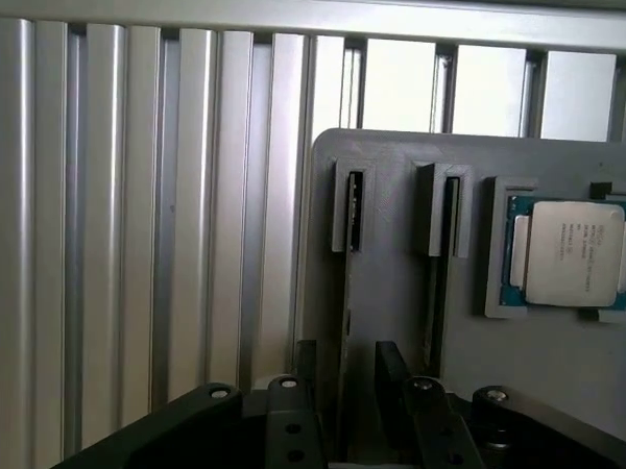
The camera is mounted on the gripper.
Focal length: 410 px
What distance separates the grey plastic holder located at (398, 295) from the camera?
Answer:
17.6 centimetres.
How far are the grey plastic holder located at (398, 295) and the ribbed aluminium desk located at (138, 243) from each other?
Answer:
11.7 centimetres.
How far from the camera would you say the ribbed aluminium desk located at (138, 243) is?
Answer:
18.3 centimetres.
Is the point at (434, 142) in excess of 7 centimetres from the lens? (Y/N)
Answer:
Y.
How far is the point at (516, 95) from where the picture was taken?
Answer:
17.9 centimetres.
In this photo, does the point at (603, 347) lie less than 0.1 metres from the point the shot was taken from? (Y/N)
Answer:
N.
